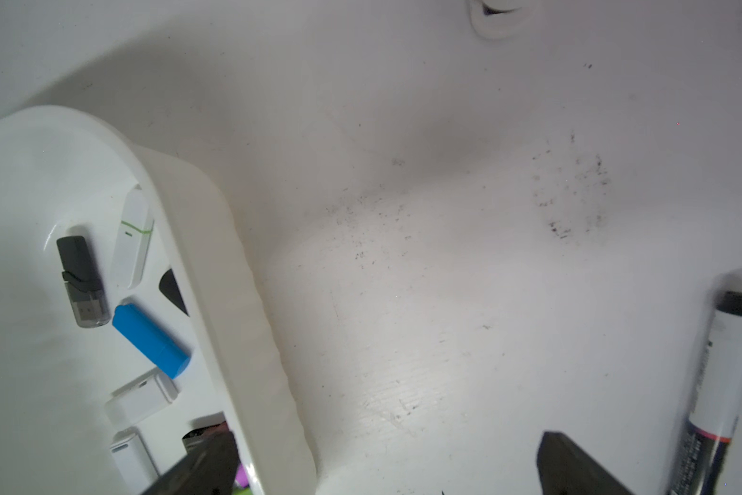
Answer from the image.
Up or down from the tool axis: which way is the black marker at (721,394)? down
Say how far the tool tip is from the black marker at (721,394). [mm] approx. 171 millimetres
